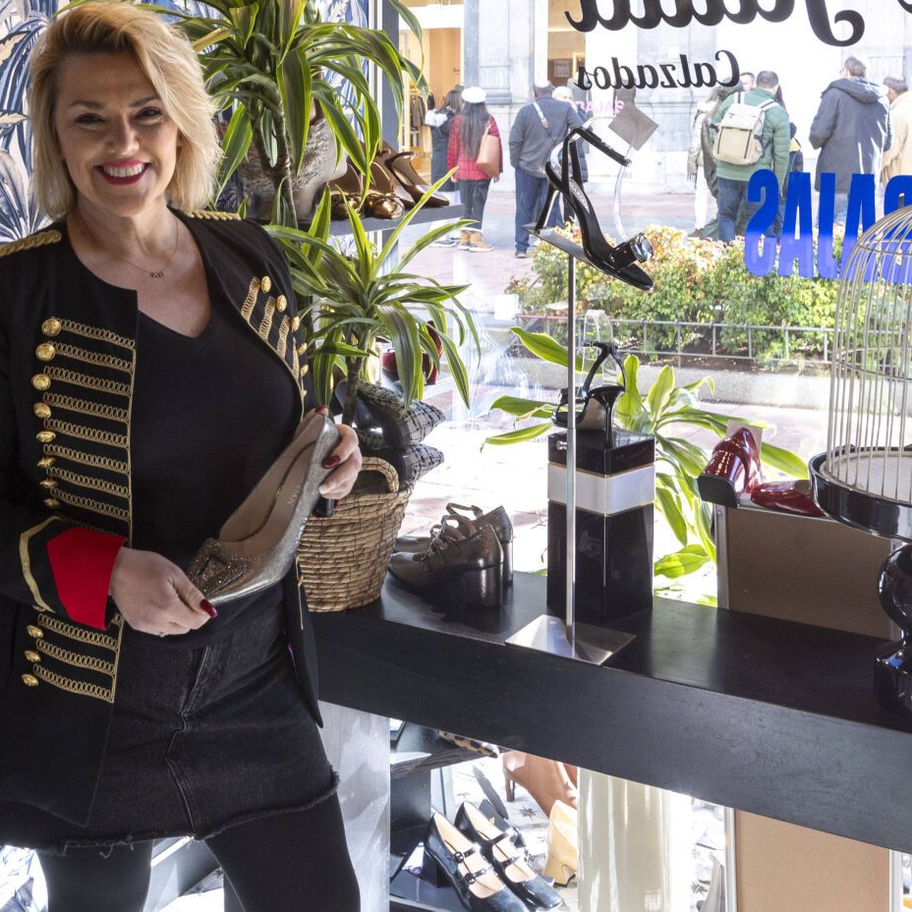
(1) I'd like to know the width of the high-heeled shoe in hand @ (267, 519). (Unit: meters) Digits only.
Solution: 0.07
(2) What's the depth of the black strappy sandal @ (590, 220) in this frame, in meters? Digits only.
Solution: 2.05
(3) Tell me the width of the black strappy sandal @ (590, 220) in the real world. (Unit: meters) Digits only.
Solution: 0.09
(4) Compute the real length of the high-heeled shoe in hand @ (267, 519). (Unit: meters) Digits only.
Solution: 0.21
(5) Farther one, the wicker basket @ (354, 541) or the high-heeled shoe in hand @ (267, 519)?
Solution: wicker basket
